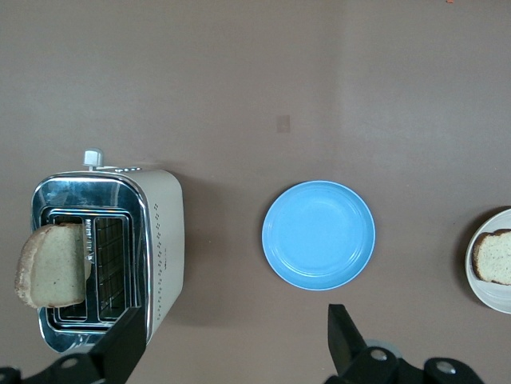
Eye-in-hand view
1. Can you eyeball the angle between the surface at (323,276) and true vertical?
70°.
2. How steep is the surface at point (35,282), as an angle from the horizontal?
78°.
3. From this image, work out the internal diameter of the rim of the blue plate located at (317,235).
185 millimetres.
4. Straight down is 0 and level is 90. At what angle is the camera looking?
7°.
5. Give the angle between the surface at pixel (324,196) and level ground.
12°.
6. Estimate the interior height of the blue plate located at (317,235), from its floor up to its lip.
13 millimetres.
